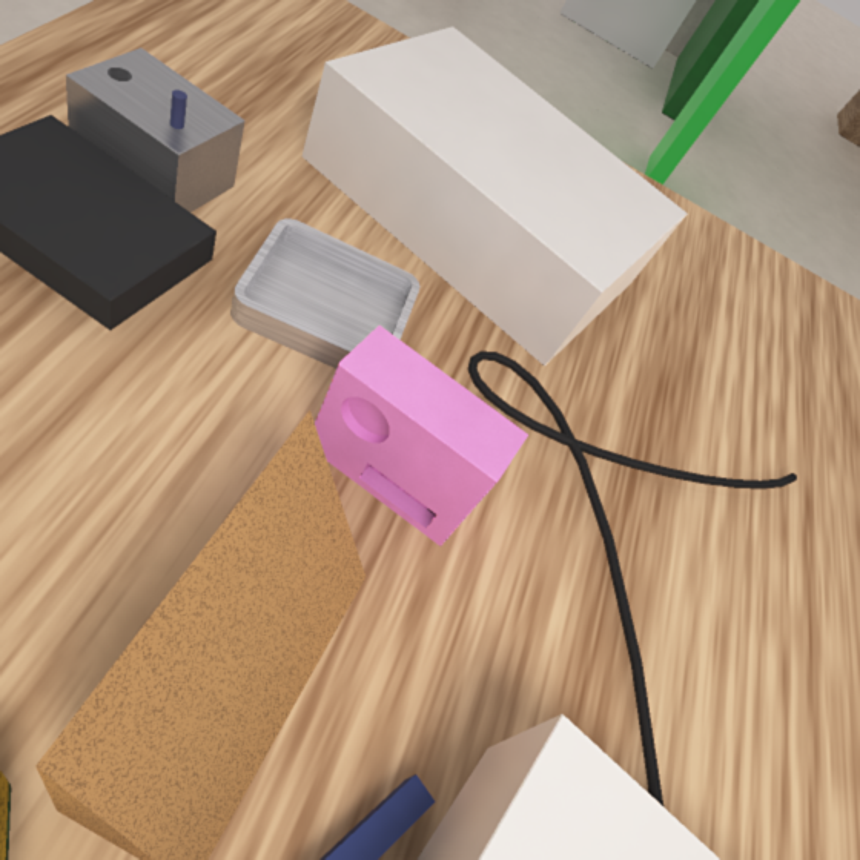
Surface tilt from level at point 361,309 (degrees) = 0 deg
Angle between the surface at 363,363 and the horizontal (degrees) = 0 deg
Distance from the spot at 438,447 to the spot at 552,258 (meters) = 0.146 metres
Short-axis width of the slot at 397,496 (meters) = 0.014 metres
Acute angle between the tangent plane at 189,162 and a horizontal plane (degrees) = 90 deg
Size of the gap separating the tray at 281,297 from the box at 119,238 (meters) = 0.021 metres
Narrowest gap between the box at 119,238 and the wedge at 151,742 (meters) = 0.114 metres
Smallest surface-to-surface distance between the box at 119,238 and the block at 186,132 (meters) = 0.005 metres
